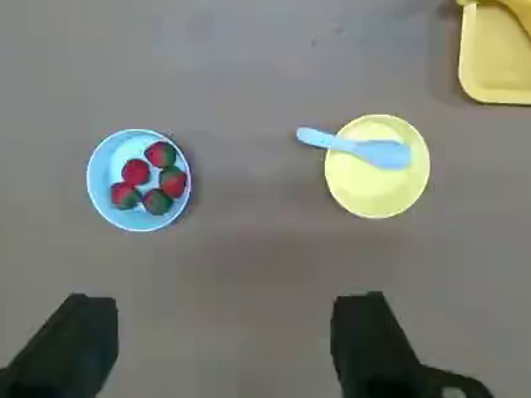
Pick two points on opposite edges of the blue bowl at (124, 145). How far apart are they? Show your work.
True size ~ 11.8 cm
Edge pixels: (138, 129), (138, 231)
Size in pixels = 231 - 129 = 102 px
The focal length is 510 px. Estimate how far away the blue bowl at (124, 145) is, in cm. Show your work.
Distance = focal length * true size / size in pixels = 510 * 11.8 / 102 = 59.0 cm
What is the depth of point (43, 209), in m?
0.626
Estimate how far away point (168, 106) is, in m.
0.609
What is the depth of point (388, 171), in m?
0.613
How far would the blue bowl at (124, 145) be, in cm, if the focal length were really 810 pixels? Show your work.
Distance = focal length * true size / size in pixels = 810 * 11.8 / 102 = 93.7 cm
